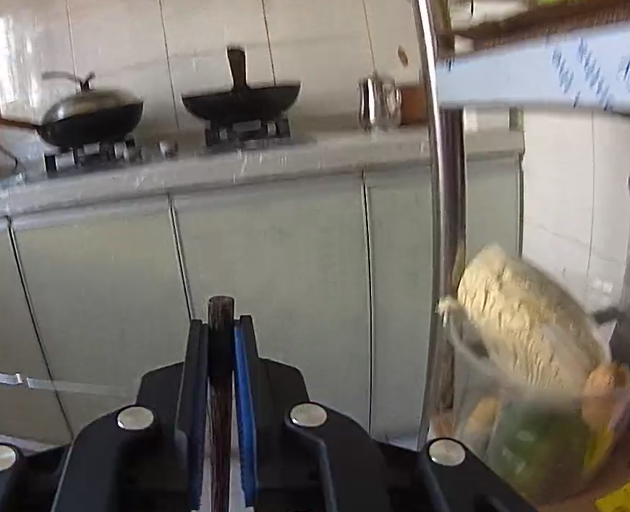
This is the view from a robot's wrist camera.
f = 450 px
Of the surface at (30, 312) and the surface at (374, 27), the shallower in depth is the surface at (30, 312).
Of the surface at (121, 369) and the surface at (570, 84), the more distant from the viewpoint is the surface at (121, 369).
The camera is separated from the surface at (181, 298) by 92 centimetres.
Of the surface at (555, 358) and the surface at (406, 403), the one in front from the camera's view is the surface at (555, 358).
